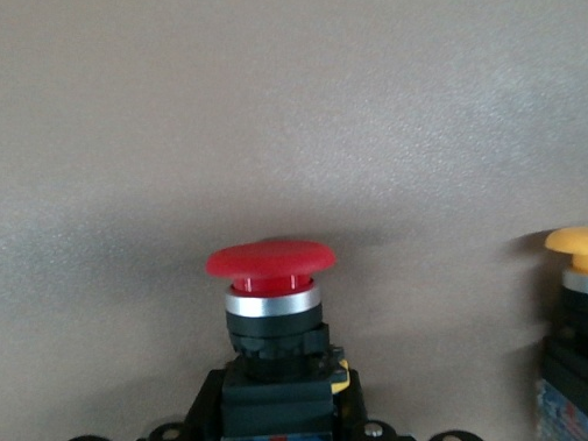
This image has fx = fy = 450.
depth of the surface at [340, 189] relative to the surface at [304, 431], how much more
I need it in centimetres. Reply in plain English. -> The front-to-back separation from the surface at [304, 431] back to the surface at [340, 189] is 2.9 cm.
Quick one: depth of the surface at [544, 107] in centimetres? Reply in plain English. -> The surface at [544, 107] is at a depth of 14.4 cm.
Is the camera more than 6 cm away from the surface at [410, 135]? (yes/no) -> yes
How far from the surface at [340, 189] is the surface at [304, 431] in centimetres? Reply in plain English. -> The distance from the surface at [304, 431] to the surface at [340, 189] is 7.5 cm.
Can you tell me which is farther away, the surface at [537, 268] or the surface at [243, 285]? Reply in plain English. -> Measured from the camera, the farther of the surface at [537, 268] and the surface at [243, 285] is the surface at [537, 268].
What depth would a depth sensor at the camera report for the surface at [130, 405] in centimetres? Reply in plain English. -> The distance between the lens and the surface at [130, 405] is 16.1 cm.
